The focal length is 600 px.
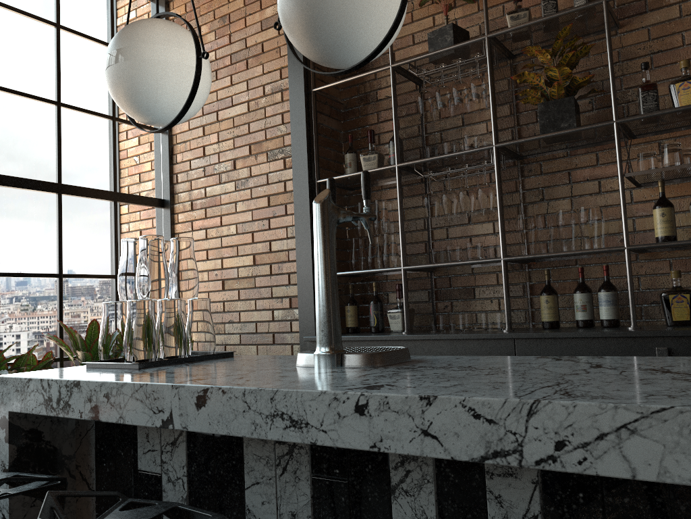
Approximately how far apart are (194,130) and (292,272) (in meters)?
1.35

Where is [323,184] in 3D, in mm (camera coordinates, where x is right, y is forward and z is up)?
(-135, 3682, 463)

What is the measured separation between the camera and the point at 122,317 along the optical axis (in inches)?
76.3

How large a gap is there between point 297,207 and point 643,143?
6.29 ft

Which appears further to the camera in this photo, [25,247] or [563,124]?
[25,247]

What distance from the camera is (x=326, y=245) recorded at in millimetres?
1551

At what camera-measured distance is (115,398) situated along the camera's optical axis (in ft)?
4.79

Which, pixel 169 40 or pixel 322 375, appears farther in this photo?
pixel 169 40

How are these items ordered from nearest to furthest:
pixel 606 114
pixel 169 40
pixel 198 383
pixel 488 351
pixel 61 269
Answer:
1. pixel 198 383
2. pixel 169 40
3. pixel 488 351
4. pixel 606 114
5. pixel 61 269

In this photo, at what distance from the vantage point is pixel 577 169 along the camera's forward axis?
3143 mm

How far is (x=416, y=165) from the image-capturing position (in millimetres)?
3380

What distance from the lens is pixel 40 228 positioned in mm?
3577

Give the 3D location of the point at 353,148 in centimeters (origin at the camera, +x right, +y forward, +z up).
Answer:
(5, 372, 69)

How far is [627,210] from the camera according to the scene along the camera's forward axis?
2984 mm

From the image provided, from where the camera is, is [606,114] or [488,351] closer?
[488,351]

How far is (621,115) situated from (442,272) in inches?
49.4

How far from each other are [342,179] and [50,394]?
2.32 meters

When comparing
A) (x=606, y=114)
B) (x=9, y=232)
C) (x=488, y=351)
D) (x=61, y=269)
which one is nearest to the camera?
(x=488, y=351)

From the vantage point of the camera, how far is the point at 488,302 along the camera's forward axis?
11.1ft

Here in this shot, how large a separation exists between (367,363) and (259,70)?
113 inches

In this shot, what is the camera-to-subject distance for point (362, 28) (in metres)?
1.44

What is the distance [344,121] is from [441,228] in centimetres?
103

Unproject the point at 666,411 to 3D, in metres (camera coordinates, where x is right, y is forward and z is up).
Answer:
(0.42, 0.79, -0.20)
